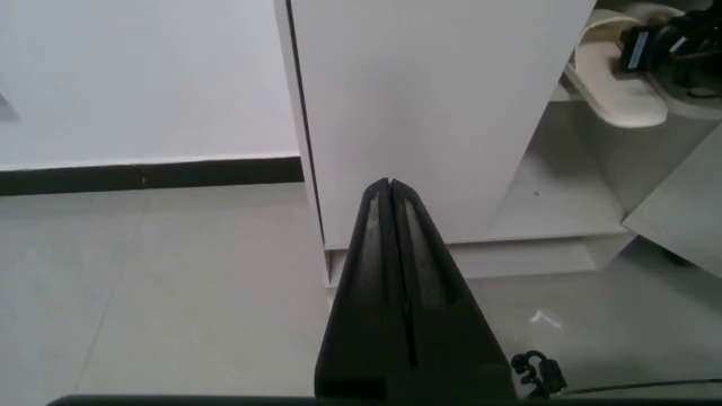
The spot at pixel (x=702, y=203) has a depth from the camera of 20.1 in.
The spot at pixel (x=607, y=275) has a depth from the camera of 28.9 in.
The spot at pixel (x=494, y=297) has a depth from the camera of 27.9 in.
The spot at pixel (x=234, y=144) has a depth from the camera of 31.2 in.
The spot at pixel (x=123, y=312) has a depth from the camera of 27.0 in.
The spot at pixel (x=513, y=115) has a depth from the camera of 16.0 in.
